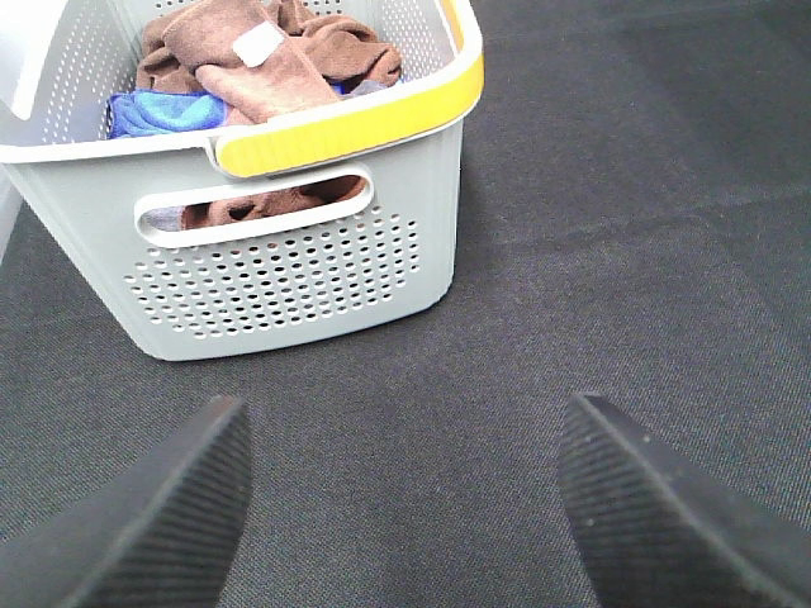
Which horizontal direction does the blue cloth seen at column 166, row 107 take toward the grey perforated basket seen at column 292, row 272 in this image, right or left?
[A] right
[B] left
Answer: [A]
Are the parallel jaws to the left of the rust-brown towel seen at column 273, row 57?
[A] Yes
[B] No
Answer: [B]
To place the blue cloth seen at column 166, row 107 at the grey perforated basket seen at column 292, row 272, would a person move it down or up in the picture?
[A] up
[B] down
Answer: [B]
